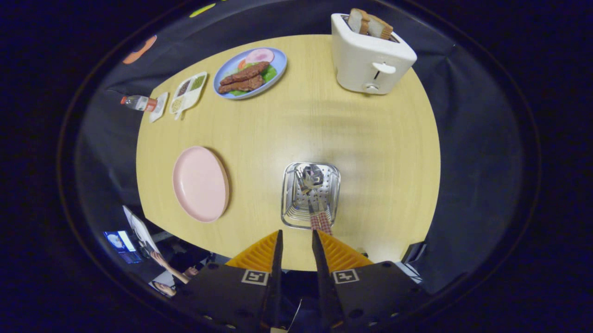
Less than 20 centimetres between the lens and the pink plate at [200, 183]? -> No.
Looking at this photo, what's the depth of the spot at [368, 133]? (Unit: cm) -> 28.0 centimetres.
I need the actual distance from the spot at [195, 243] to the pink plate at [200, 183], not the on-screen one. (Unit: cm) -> 27.4 centimetres.
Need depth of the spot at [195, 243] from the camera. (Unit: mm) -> 356 millimetres.
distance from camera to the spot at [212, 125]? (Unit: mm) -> 320 millimetres.
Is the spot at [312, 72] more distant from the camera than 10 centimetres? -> Yes.
